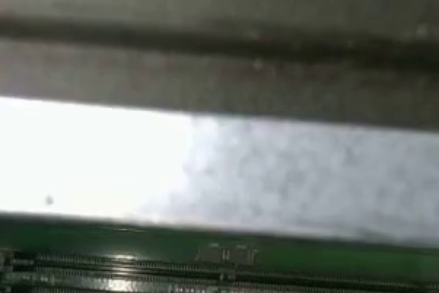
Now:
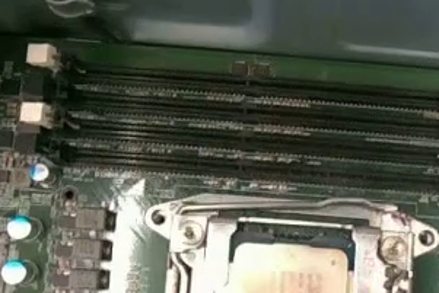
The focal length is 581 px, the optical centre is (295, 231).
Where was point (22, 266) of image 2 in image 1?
out of view
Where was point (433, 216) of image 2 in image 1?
out of view
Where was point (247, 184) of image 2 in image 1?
out of view
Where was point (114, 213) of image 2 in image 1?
out of view
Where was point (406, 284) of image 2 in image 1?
out of view
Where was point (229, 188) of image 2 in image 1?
out of view
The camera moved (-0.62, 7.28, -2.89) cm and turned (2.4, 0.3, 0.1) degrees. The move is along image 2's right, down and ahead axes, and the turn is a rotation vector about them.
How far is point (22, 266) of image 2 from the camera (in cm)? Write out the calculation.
Same point in image 1: out of view, so can't triangulate
Depth ≈ 19.0 cm
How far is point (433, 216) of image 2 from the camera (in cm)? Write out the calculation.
Same point in image 1: out of view, so can't triangulate
Depth ≈ 20.6 cm
